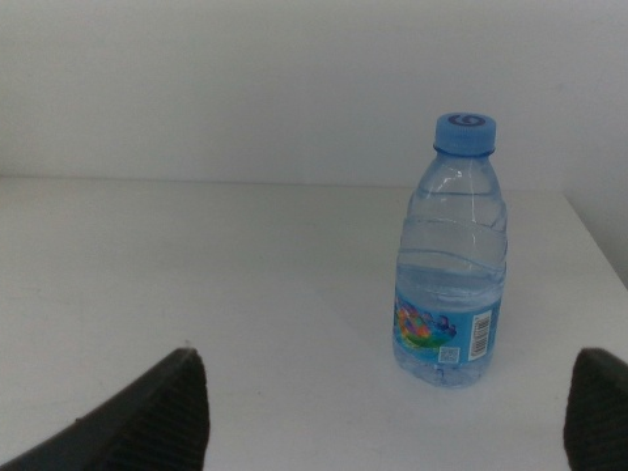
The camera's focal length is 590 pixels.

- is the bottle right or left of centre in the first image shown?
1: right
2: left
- 1
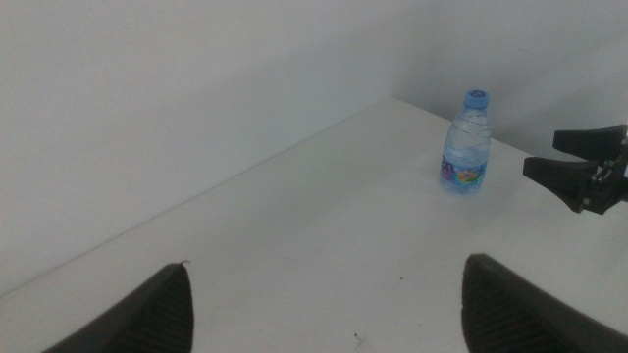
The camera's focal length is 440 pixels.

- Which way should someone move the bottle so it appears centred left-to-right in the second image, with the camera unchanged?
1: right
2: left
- 2
